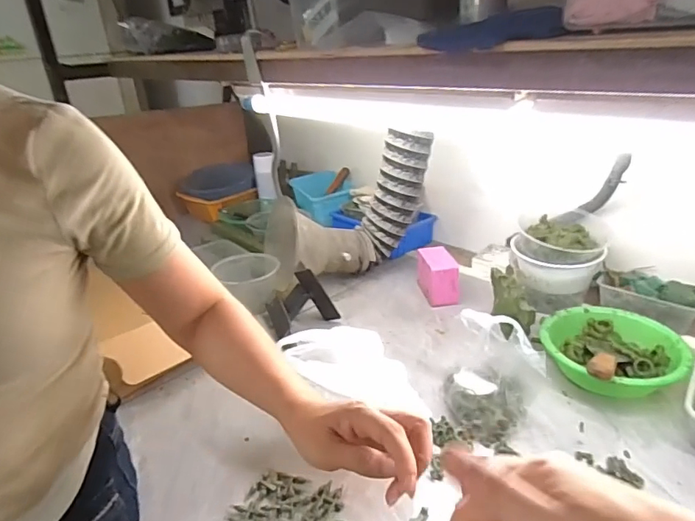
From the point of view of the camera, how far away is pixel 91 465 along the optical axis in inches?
20.35

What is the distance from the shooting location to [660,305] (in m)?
0.856

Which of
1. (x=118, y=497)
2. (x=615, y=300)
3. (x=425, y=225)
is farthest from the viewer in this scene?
(x=425, y=225)

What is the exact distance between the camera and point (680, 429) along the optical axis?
66.4cm

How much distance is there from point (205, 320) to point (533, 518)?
0.382m

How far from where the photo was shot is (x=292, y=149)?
1.600 metres

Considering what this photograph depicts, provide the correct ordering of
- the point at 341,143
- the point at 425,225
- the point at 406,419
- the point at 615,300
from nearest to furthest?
the point at 406,419, the point at 615,300, the point at 425,225, the point at 341,143

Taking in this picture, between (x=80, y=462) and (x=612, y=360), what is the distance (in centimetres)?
68.3

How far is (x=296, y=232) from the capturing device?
3.192 ft

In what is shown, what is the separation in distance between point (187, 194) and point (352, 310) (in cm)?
82.0

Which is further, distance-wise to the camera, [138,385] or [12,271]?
[138,385]

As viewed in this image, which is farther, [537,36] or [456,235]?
[456,235]

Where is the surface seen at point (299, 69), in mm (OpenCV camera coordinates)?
(-78, -308, 783)

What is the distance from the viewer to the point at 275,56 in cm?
80.6

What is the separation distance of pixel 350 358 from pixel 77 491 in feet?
1.194

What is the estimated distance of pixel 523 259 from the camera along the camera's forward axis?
3.094ft

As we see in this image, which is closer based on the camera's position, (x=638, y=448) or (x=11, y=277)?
(x=11, y=277)

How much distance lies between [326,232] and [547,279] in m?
0.463

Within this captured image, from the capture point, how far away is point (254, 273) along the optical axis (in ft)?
3.739

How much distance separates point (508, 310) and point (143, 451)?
2.065ft

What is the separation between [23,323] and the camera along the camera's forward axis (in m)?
0.413

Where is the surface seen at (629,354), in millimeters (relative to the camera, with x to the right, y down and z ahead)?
(448, 149, 772)

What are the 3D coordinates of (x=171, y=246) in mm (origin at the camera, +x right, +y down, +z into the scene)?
(-182, -14, 505)
